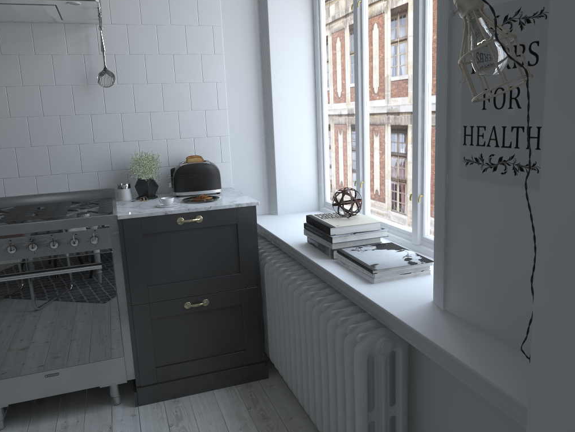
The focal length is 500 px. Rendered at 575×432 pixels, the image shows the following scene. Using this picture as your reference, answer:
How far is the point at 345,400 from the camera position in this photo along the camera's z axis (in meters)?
1.88

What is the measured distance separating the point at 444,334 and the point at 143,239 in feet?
5.34

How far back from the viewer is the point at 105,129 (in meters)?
2.98

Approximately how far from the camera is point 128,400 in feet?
9.02

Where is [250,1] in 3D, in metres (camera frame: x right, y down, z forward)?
(-0.23, -1.33, 3.13)

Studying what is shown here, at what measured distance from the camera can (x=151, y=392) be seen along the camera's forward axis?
2.69 meters

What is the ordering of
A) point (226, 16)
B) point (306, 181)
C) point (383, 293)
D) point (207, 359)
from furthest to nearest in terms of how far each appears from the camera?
point (306, 181) > point (226, 16) > point (207, 359) > point (383, 293)

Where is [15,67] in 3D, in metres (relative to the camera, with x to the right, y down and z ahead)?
(-1.49, -0.81, 2.77)

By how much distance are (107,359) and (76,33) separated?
1798 millimetres

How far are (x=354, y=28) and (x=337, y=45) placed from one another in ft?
1.03

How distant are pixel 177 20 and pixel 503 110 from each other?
89.2 inches

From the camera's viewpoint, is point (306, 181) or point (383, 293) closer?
point (383, 293)

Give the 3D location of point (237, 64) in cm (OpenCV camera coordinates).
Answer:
(-32, -95, 317)

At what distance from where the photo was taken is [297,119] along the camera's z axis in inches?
129

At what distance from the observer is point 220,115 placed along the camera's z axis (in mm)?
3185

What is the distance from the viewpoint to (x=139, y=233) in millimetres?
2542

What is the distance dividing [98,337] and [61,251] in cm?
48

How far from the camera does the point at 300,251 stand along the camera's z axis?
8.01ft

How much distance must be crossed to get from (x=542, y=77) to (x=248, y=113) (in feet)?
7.38

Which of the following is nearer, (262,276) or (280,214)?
(262,276)

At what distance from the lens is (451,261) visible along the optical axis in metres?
1.60

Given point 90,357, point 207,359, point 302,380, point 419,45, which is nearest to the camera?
point 419,45

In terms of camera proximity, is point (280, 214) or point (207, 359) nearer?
point (207, 359)
